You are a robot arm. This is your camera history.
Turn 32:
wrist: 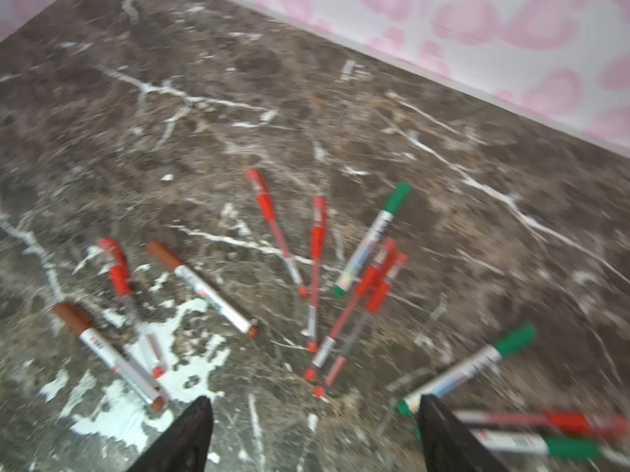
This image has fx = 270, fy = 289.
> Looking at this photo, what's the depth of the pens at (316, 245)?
10.7 inches
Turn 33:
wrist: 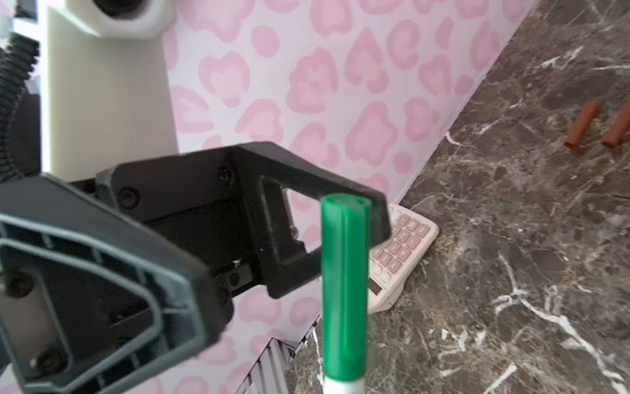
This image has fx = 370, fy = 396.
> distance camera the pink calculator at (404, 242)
17.3 inches
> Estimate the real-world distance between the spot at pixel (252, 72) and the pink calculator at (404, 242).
11.4 inches
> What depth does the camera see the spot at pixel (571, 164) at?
12.9 inches
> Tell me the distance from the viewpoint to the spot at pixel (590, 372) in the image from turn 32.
9.4 inches
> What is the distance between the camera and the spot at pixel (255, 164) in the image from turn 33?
6.3 inches
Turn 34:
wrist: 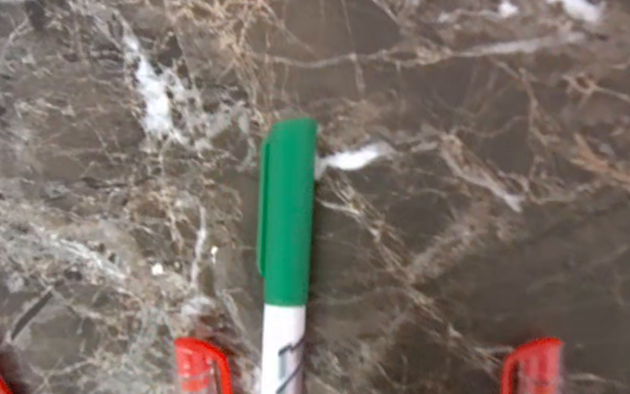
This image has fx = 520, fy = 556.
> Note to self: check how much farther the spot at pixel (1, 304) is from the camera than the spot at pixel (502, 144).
0.8 inches
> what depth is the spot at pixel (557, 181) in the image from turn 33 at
13.0 inches
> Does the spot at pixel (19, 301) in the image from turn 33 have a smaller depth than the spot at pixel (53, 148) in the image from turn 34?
Yes
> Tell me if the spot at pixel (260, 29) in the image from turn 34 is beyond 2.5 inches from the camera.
Yes
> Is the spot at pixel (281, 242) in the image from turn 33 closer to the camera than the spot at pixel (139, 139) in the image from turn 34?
No
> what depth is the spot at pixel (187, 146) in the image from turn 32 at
12.8 inches
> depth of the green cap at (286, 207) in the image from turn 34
4.9 inches
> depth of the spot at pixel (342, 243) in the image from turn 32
11.1 inches
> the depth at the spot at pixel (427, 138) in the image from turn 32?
12.9 inches
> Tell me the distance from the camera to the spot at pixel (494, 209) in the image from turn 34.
4.9 inches
